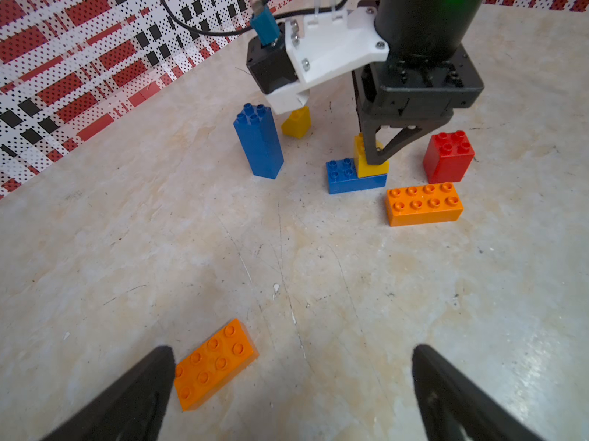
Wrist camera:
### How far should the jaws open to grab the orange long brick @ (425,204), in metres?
The estimated width of the orange long brick @ (425,204) is 0.04 metres.

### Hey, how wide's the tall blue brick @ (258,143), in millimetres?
The estimated width of the tall blue brick @ (258,143) is 43 millimetres.

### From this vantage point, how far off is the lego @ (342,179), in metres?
Seen from the camera, the lego @ (342,179) lies at a depth of 0.27 metres.

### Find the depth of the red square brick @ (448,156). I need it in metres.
The camera is separated from the red square brick @ (448,156) by 0.24 metres.

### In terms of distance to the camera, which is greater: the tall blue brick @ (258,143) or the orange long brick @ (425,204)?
Given the tall blue brick @ (258,143) and the orange long brick @ (425,204), the farther one from the lens is the tall blue brick.

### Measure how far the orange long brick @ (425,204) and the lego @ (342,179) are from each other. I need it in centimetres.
The lego @ (342,179) lies at a distance from the orange long brick @ (425,204) of about 8 centimetres.

